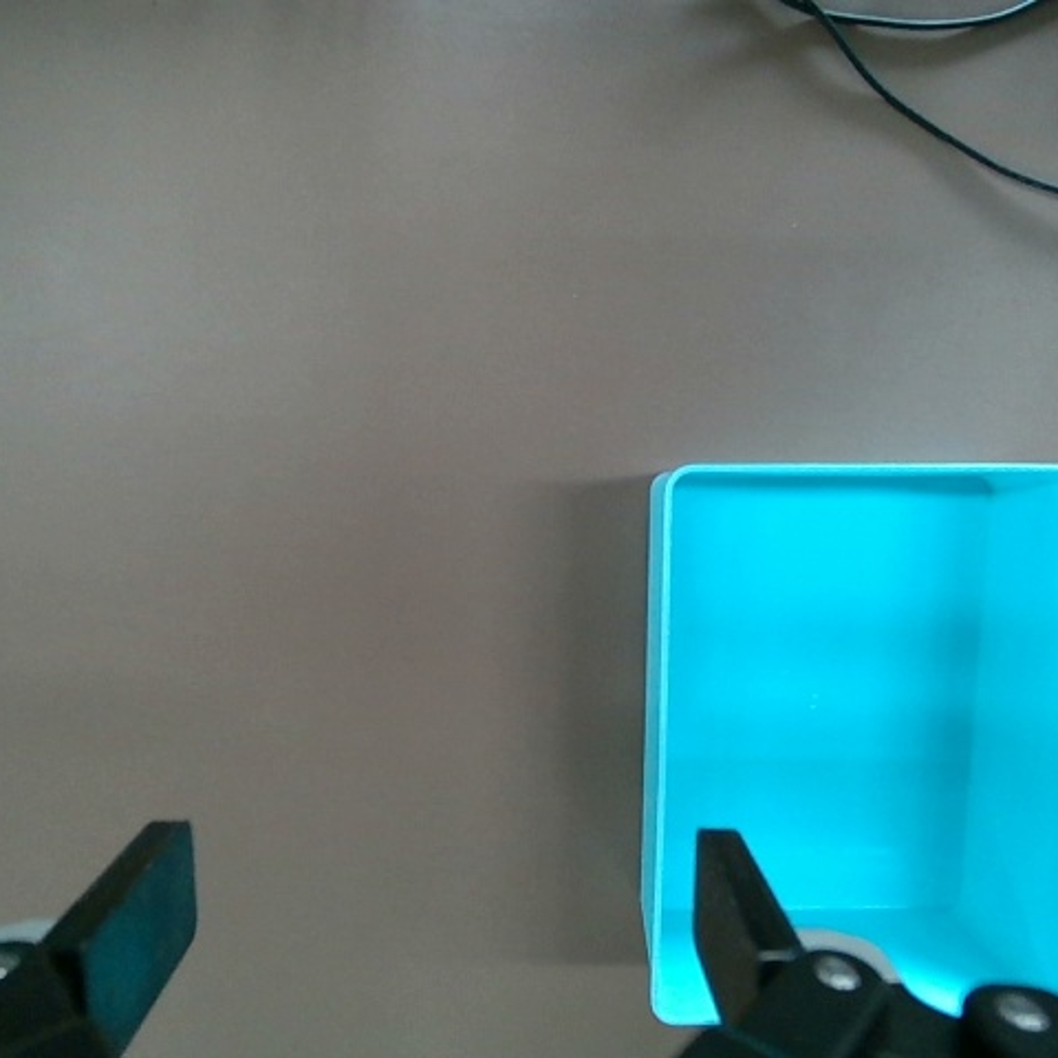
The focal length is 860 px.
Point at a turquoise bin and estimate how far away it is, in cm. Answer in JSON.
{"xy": [878, 638], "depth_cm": 55.6}
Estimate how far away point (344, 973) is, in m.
0.586
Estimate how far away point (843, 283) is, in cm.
53.0
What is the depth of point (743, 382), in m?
0.537
